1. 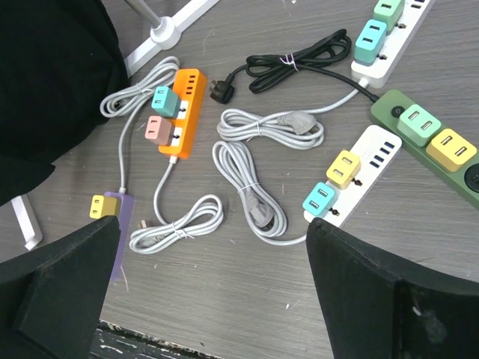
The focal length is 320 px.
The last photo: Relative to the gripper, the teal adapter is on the left.
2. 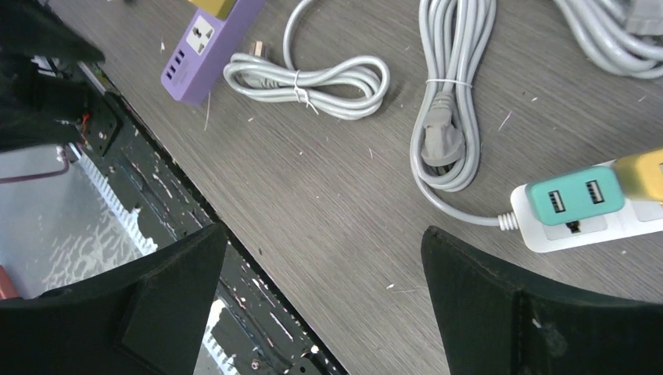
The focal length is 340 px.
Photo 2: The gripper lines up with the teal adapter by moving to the right.
